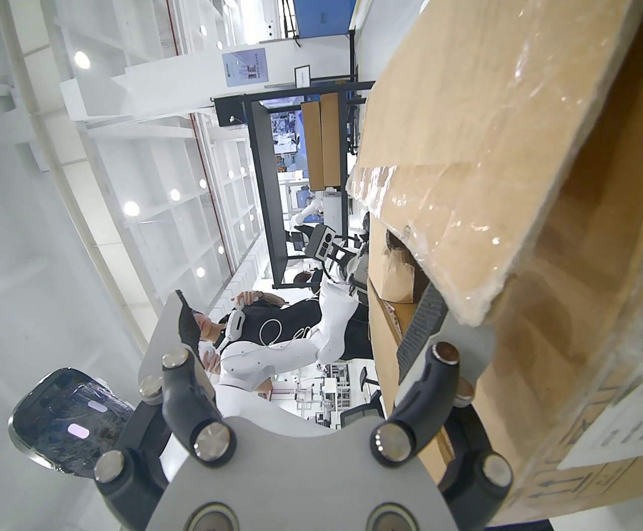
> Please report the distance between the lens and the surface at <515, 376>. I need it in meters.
About 0.103 m.
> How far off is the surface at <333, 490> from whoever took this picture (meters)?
About 0.050 m.
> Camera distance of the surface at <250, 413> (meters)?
About 0.465 m.
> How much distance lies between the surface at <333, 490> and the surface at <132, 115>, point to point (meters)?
About 4.774 m.
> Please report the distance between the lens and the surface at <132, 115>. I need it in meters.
About 3.337 m.
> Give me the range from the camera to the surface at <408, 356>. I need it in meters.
About 0.089 m.
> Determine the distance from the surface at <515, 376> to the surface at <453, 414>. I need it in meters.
About 0.049 m.
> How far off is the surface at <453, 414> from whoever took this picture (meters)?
About 0.079 m.
